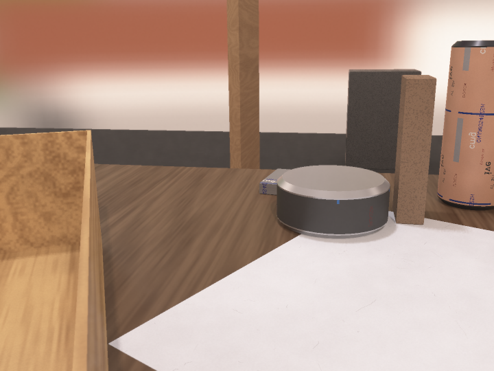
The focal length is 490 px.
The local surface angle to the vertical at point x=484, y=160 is 0°.
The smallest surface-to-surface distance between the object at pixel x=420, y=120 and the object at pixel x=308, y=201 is 6 mm.
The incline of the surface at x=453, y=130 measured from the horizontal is 90°.
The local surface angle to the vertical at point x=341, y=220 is 0°.
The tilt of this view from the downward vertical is 74°.
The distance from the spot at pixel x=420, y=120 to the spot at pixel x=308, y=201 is 100 mm.
